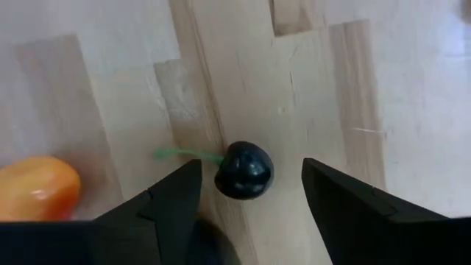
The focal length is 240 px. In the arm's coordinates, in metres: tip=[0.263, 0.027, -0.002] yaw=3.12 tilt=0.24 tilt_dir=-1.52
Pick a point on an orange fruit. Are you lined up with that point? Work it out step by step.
Orange fruit: pixel (37, 187)
Where the gripper would land: (257, 172)
Gap right in the picture ≈ -0.087 m
Gap up in the picture ≈ -0.002 m
Picture right, in the arm's axes = (cos(yaw), sin(yaw)) = (cos(3.12), sin(3.12)) = (-1.000, 0.022)
Picture up, in the arm's axes = (-sin(yaw), cos(yaw)) = (-0.022, -1.000)
Move = gap right × picture right + gap up × picture up = -0.087 × (-1.000, 0.022) + (-0.002) × (-0.022, -1.000) = (0.087, 0.000) m
Target = tip + move = (0.263, 0.027) + (0.087, 0.000) = (0.350, 0.027) m
Distance to move = √(0.087² + 0.000²) = 0.087 m
Lined up (within 0.02 m)? 0.087 ≥ 0.02, so no
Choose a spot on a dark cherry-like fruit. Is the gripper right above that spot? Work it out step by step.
Dark cherry-like fruit: pixel (244, 171)
Where the gripper would land: (257, 172)
Gap right in the picture ≈ -0.006 m
Gap up in the picture ≈ 0.003 m
Picture right, in the arm's axes = (cos(yaw), sin(yaw)) = (cos(3.12), sin(3.12)) = (-1.000, 0.022)
Picture up, in the arm's axes = (-sin(yaw), cos(yaw)) = (-0.022, -1.000)
Move = gap right × picture right + gap up × picture up = -0.006 × (-1.000, 0.022) + 0.003 × (-0.022, -1.000) = (0.006, -0.003) m
Target = tip + move = (0.263, 0.027) + (0.006, -0.003) = (0.269, 0.024) m
Distance to move = √(0.006² + (-0.003)²) = 0.007 m
Lined up (within 0.02 m)? 0.007 < 0.02, so yes
